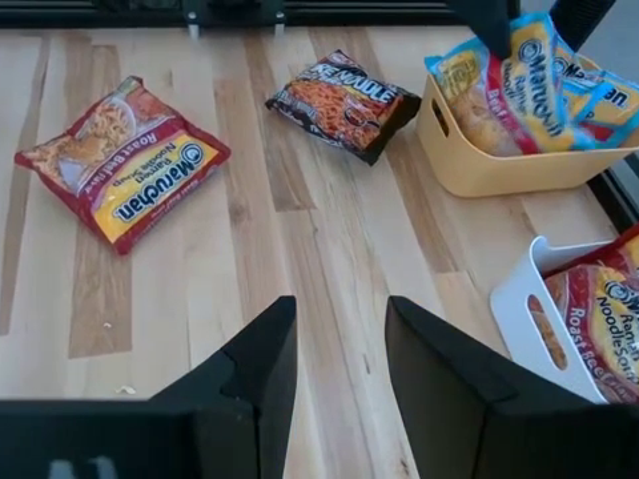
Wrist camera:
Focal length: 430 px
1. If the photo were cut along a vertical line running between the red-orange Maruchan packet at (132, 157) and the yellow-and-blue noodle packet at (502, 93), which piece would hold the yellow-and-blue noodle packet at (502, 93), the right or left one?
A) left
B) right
B
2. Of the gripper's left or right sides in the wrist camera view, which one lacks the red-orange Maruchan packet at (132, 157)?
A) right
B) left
A
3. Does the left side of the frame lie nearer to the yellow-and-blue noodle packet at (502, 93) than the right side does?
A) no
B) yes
A
